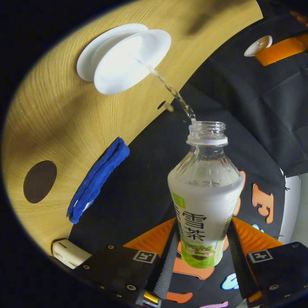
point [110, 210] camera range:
41.8cm.
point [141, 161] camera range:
53.1cm.
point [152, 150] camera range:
56.2cm.
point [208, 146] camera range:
7.5cm.
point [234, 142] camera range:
65.7cm.
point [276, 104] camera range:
52.0cm.
